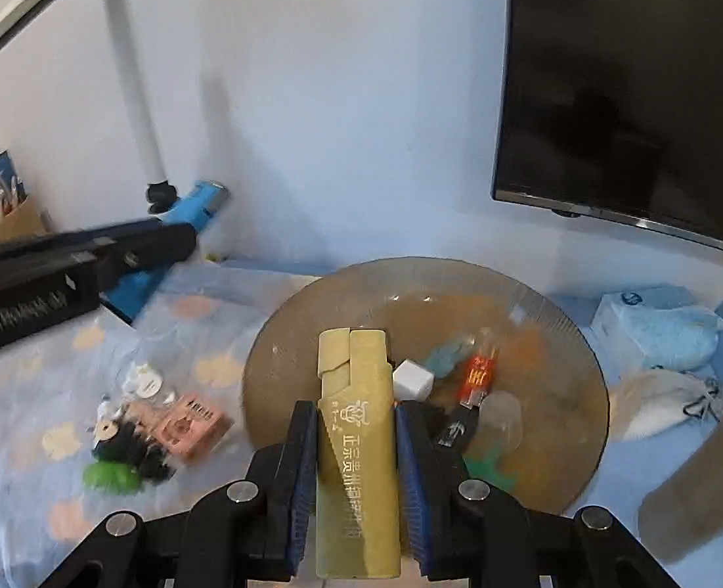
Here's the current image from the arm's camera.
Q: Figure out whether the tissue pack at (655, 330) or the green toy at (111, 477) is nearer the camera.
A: I'd say the green toy.
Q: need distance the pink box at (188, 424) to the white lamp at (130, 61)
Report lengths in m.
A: 0.34 m or so.
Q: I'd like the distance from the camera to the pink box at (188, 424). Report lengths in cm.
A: About 31 cm from the camera.
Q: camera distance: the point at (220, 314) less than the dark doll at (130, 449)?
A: no
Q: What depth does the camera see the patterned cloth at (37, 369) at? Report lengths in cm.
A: 37 cm, roughly.
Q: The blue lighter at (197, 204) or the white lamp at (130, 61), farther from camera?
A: The white lamp is the farther one.
